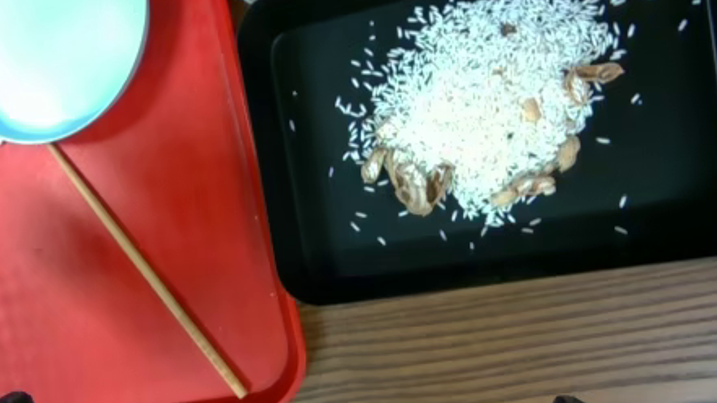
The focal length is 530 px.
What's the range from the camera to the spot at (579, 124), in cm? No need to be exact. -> I'd say 33 cm.
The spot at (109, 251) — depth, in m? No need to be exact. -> About 0.37 m.
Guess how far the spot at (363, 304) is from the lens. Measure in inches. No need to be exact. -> 14 in from the camera.
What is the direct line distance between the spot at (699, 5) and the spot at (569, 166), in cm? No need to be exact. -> I'd say 11 cm.
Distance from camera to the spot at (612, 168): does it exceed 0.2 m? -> Yes
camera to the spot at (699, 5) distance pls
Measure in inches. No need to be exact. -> I'd estimate 13 in.
